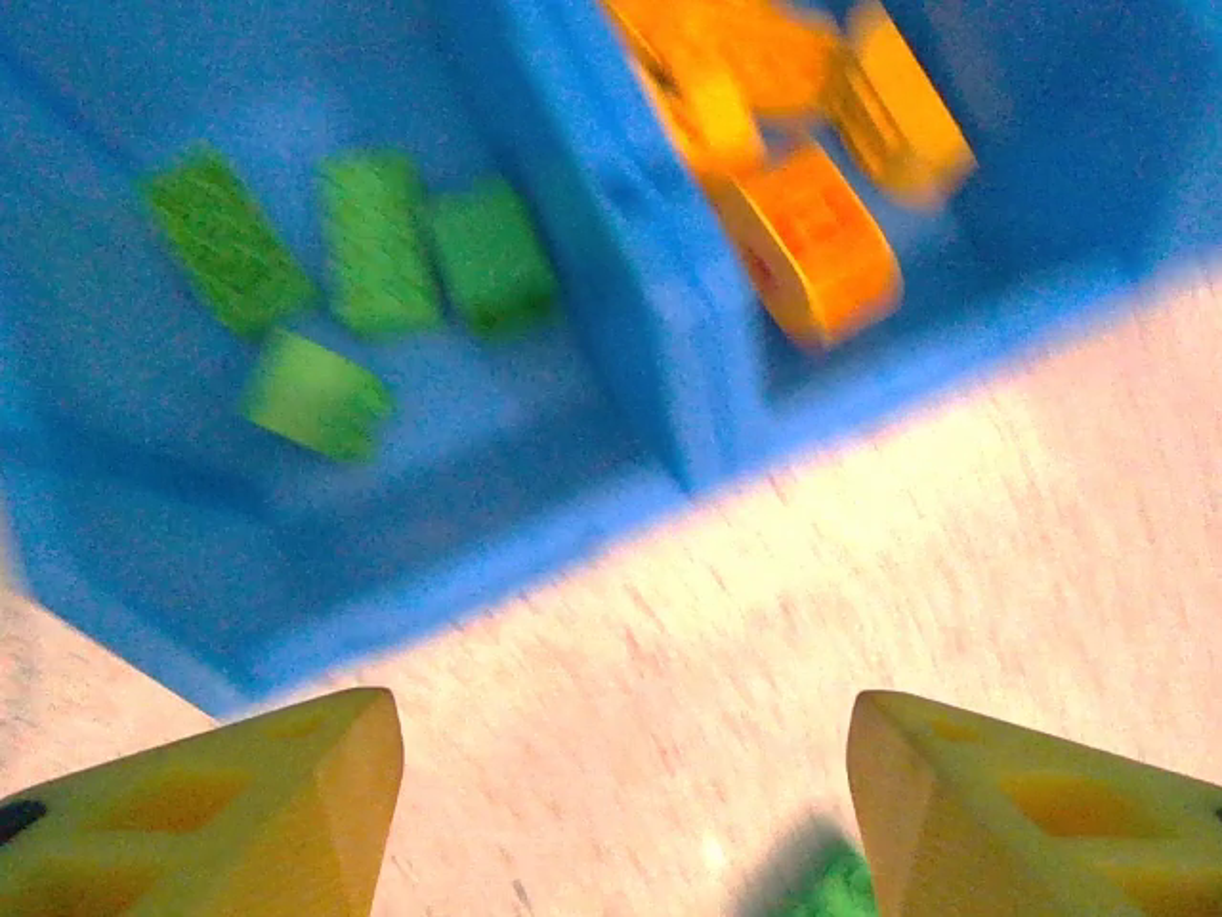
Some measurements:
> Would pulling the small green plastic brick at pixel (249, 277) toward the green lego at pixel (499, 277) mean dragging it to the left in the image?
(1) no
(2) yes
1
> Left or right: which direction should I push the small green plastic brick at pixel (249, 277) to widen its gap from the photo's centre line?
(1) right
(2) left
2
